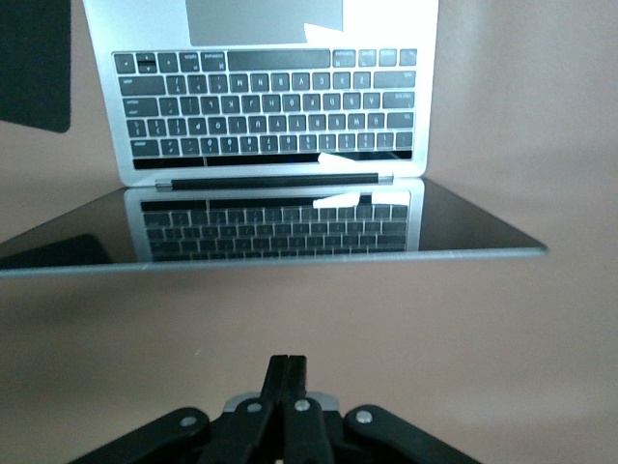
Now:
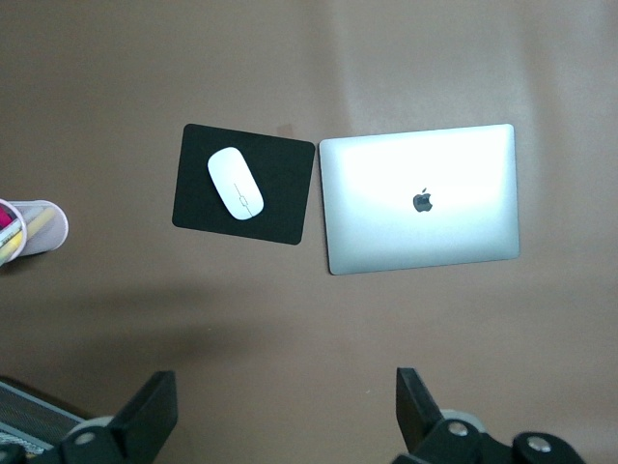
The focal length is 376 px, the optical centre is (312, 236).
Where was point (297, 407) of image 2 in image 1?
[99, 367]
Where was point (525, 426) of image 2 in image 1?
[408, 395]
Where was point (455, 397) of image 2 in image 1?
[318, 361]
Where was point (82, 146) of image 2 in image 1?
out of view
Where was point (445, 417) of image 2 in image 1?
on the gripper
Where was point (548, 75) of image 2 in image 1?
out of view
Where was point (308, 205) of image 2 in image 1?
[73, 62]
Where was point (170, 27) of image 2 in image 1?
out of view
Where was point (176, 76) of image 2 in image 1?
out of view
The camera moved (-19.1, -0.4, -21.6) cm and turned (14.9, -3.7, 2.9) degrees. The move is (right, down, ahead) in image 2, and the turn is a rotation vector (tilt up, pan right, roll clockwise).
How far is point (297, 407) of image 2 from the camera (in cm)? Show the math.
Same point in image 1: (99, 367)
Lens distortion: small
Corrected for the turn = (99, 367) rotated by (-14.9, 3.7, -2.9) degrees = (113, 495)
Disparity in x = 113 − 297 = -184 px
Pixels from centre = 113 − 312 = -199 px
Depth = (focal length × move right − pixels from centre × move ahead) / disparity = (376 × (-19.1) − (-199) × (-21.6)) / (-184) = (-7181.6 − 4298.4) / (-184) = -11480 / (-184) = 62.4 cm
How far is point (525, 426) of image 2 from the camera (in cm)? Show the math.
Same point in image 1: (408, 395)
Lens distortion: small
Corrected for the turn = (408, 395) rotated by (-14.9, 3.7, -2.9) degrees = (465, 526)
Disparity in y = 526 − 426 = 100 px
Pixels from centre = 526 − 236 = 290 px
Depth = (focal length × move down − pixels from centre × move ahead) / disparity = (376 × (-0.4) − 290 × (-21.6)) / 100 = (-150.4 − (-6264)) / 100 = 6113.6 / 100 = 61.1 cm
